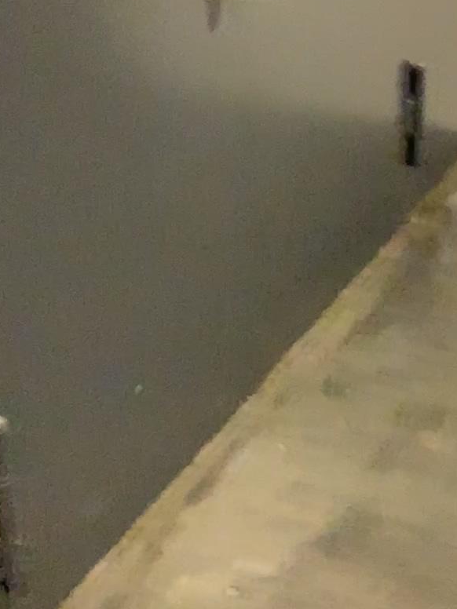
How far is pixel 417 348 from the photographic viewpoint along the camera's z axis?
9.32ft

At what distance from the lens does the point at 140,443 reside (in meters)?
2.38

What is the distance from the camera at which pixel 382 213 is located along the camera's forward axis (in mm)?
3340

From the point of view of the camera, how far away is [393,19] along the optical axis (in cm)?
314

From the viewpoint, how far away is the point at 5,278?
6.18ft

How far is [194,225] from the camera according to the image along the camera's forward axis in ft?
7.87

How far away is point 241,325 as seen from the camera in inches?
106

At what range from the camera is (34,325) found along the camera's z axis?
198 cm

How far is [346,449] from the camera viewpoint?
8.30 ft
